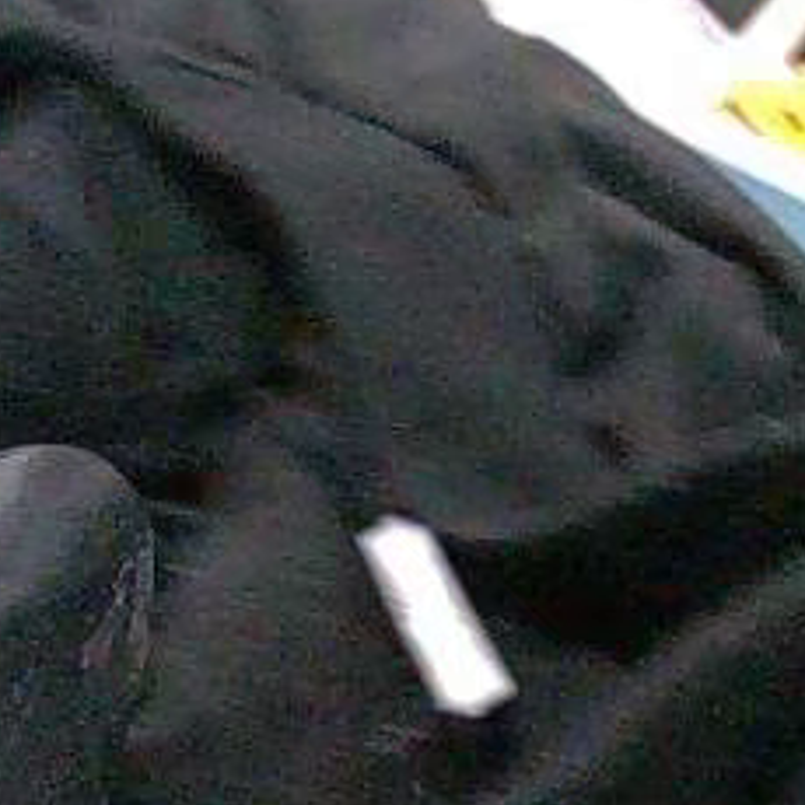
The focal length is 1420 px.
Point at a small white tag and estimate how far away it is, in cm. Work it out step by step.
Pixel: (460, 666)
Edge pixels: (381, 520), (486, 714)
Size in the image = √((486 − 381)² + (714 − 520)²) = 221 px
True size ≈ 3.4 cm
Distance = focal length × true size / size in the image = 1420 × 3.4 / 221 = 21.8 cm
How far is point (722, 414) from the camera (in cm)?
25.0
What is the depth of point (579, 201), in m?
0.256
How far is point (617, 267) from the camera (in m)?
0.254
